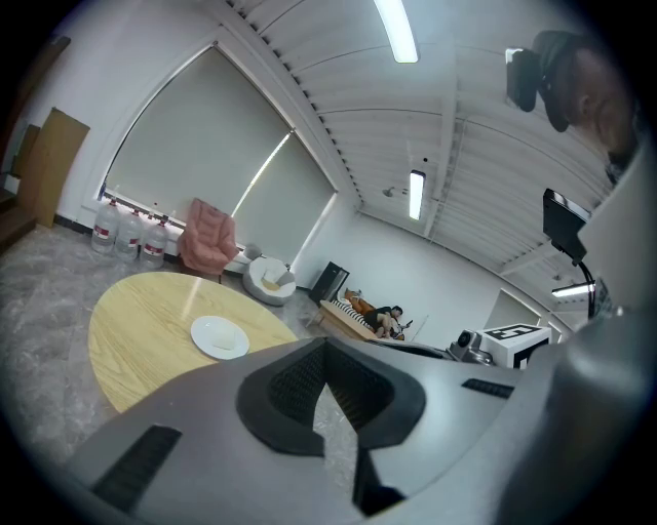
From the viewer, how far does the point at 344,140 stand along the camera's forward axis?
215.7cm

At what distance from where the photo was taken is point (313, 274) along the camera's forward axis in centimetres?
386.0

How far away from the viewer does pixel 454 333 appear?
246.7 centimetres

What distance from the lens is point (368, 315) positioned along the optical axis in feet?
9.57

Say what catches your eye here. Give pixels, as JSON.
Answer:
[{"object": "yellow tabletop", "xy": [134, 327]}]

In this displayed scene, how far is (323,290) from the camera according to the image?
352.2 cm

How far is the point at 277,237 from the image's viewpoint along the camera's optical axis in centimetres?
281.5

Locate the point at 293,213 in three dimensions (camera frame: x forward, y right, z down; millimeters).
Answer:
(2816, -611, -970)

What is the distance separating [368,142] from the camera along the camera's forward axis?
1.92 meters

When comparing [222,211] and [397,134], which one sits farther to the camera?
[222,211]

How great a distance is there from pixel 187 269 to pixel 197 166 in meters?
1.23

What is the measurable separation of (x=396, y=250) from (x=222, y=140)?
12.254 ft

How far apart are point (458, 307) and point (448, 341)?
0.75m

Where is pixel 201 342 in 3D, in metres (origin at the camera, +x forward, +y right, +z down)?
(0.266, -0.273, 0.173)

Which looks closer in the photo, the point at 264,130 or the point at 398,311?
the point at 264,130

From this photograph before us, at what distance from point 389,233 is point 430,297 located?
1746 mm

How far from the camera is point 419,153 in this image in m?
1.58

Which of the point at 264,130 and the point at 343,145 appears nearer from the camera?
the point at 264,130
